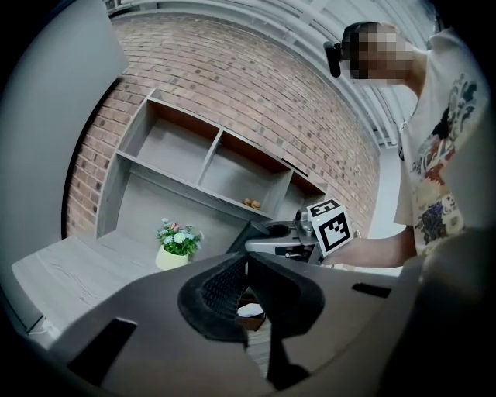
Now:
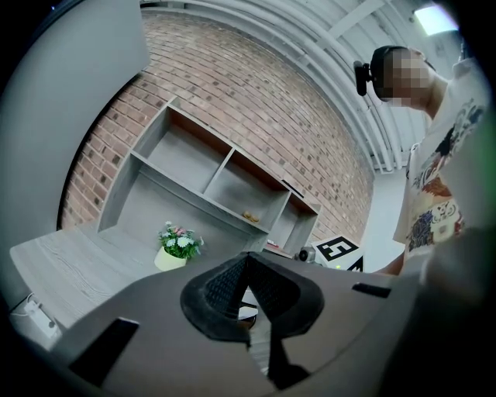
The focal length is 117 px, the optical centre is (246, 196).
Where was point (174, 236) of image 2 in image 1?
[171, 232]
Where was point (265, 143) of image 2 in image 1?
[258, 123]
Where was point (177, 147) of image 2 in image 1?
[164, 141]
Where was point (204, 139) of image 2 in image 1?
[192, 127]
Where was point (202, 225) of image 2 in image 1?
[201, 218]
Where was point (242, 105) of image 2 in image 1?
[229, 88]
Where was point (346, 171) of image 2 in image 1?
[351, 147]
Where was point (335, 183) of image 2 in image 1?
[340, 160]
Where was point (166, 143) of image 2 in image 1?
[153, 138]
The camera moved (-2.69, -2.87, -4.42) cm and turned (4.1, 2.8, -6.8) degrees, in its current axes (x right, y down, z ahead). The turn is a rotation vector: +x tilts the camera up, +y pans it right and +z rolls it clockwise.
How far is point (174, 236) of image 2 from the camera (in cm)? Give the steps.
Match in image 1: (171, 232)
Lens distortion: too large to triangulate
Depth ≈ 39.2 cm
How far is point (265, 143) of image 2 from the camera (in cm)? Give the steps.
Match in image 1: (258, 123)
Lens distortion: too large to triangulate
Depth ≈ 61.9 cm
